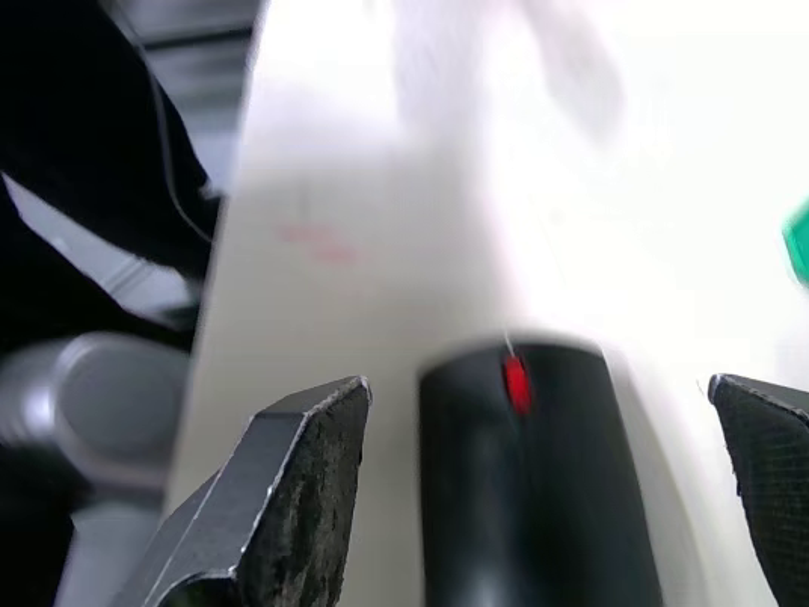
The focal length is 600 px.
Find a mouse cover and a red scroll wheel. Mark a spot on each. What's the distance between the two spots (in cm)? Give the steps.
Mouse cover: pixel (541, 499), depth: about 14.6 cm
Red scroll wheel: pixel (516, 384), depth: about 16.2 cm
Difference in the image plane: about 2.8 cm
Depth difference = 16.2 - 14.6 = 1.6 cm
Distance = sqrt(difference in the image plane^2 + depth difference^2) = sqrt(2.8^2 + 1.6^2) = 3.2 cm
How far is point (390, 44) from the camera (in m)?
0.278
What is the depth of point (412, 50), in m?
0.274
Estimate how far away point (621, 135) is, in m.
0.241
